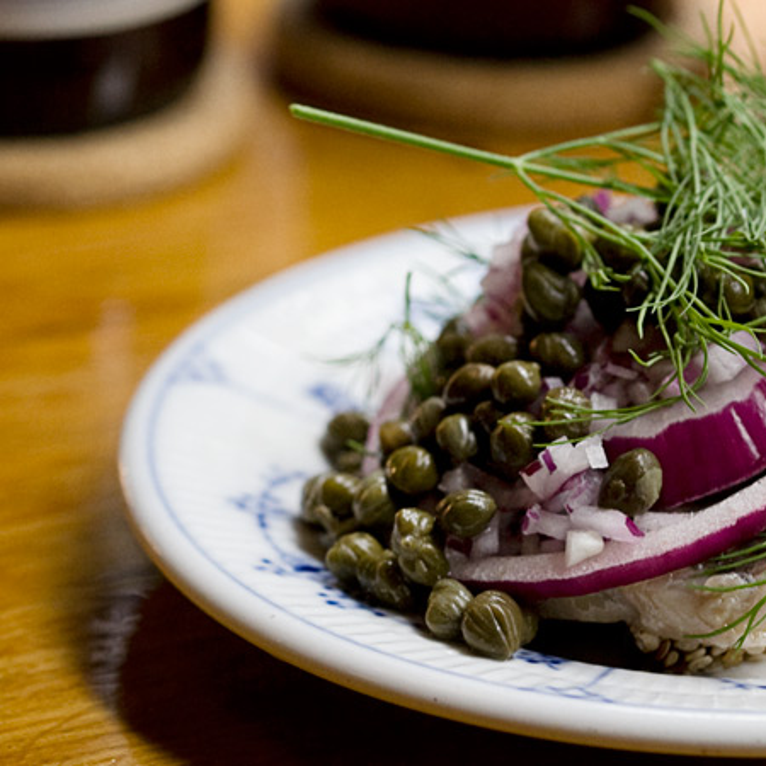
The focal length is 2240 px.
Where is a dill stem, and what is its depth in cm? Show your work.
Position in the image: (450, 148)
Edge pixels: (290, 108), (637, 189)
Size in pixels = sqrt((637 - 290)^2 + (189 - 108)^2) = 356 px
Real size ≈ 5.4 cm
Depth = focal length * real size / size in pixels = 2240 * 5.4 / 356 = 34.0 cm
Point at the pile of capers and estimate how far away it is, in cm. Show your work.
Position in the image: (479, 433)
Edge pixels: (373, 600), (605, 245)
Size in pixels = sqrt((605 - 373)^2 + (600 - 245)^2) = 424 px
Real size ≈ 6.6 cm
Depth = focal length * real size / size in pixels = 2240 * 6.6 / 424 = 34.9 cm
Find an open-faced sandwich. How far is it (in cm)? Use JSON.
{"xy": [693, 402], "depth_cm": 33.7}
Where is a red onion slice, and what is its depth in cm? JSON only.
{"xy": [685, 528], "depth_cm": 33.0}
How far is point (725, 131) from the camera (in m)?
0.376
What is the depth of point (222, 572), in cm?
32.6
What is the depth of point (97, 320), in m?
0.479
